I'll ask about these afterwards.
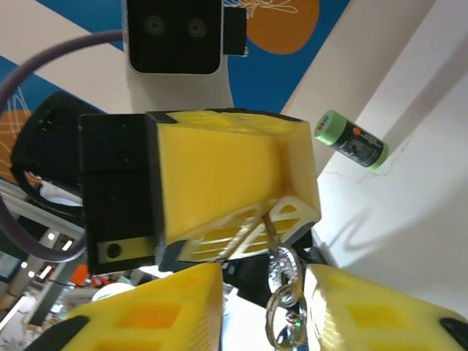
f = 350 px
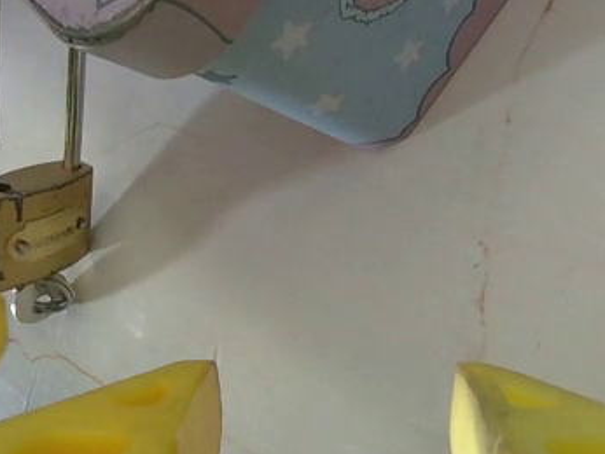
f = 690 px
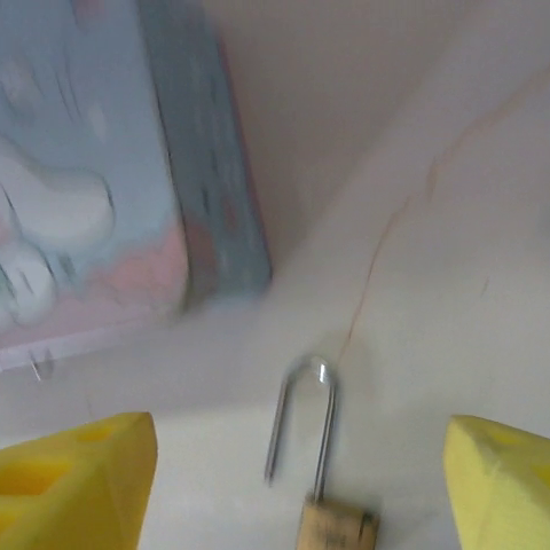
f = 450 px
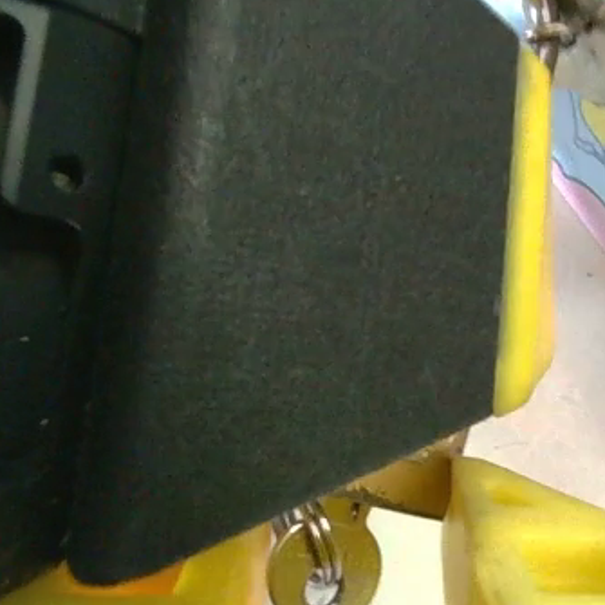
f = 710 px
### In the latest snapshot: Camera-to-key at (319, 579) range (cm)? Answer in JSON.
{"answer_cm": 8.4}

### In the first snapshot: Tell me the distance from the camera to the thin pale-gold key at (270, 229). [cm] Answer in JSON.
{"answer_cm": 9.9}

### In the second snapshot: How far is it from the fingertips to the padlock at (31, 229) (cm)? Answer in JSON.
{"answer_cm": 10.4}

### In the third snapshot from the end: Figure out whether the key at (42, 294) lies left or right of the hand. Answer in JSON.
{"answer": "left"}

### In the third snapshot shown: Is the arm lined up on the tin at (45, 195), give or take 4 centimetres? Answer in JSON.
{"answer": false}

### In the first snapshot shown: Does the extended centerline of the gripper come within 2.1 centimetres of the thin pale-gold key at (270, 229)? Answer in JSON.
{"answer": true}

